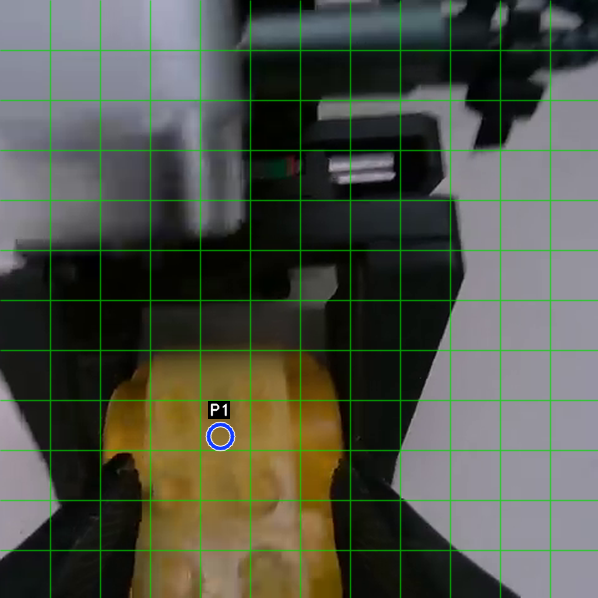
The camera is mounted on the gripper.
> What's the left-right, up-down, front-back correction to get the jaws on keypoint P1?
left by 3 mm, up by 1 mm, forward by 11 mm
